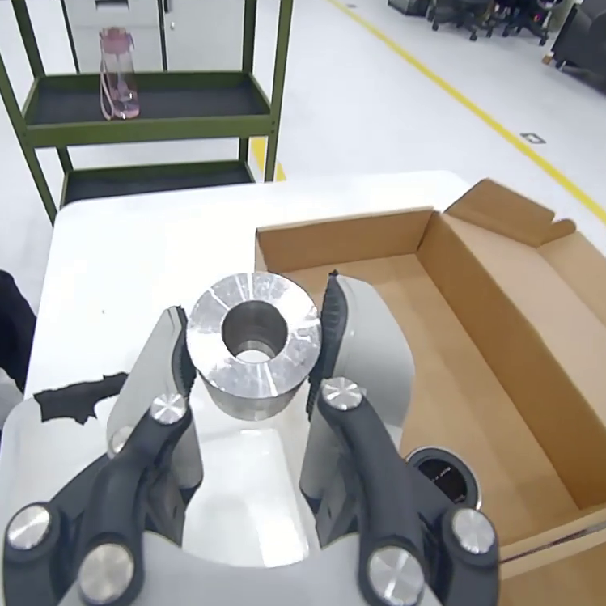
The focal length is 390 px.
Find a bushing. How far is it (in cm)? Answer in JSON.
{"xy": [253, 374], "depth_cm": 10.5}
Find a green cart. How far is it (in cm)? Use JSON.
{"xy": [196, 127], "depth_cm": 97.9}
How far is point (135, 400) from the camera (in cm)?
9.5
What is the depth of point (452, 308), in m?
0.419
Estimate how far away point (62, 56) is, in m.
2.204
